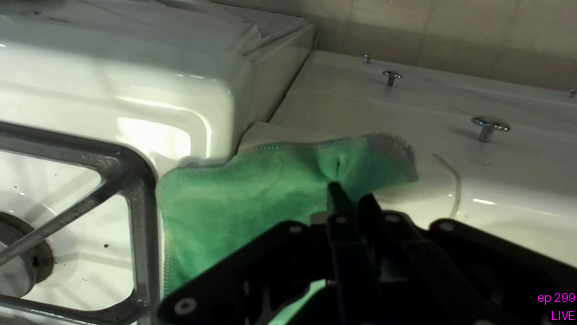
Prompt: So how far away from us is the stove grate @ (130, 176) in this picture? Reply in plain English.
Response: Roughly 189 millimetres.

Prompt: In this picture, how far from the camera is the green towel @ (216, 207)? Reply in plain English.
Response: About 179 millimetres.

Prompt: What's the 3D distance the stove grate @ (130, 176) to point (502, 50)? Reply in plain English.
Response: Just about 1131 millimetres.

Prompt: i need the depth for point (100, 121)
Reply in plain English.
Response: Looks like 182 millimetres.

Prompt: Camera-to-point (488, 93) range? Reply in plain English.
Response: The depth is 612 millimetres.

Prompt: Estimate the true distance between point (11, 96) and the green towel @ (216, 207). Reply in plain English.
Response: Estimated: 127 millimetres.

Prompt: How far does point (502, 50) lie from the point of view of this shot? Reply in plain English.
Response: Estimated at 987 millimetres.

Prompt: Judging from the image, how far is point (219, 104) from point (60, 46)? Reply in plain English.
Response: 90 millimetres

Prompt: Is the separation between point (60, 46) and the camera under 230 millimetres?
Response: Yes

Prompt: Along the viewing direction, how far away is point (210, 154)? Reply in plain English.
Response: Around 180 millimetres.

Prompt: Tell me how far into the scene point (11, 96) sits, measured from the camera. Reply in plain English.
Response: Close to 181 millimetres.

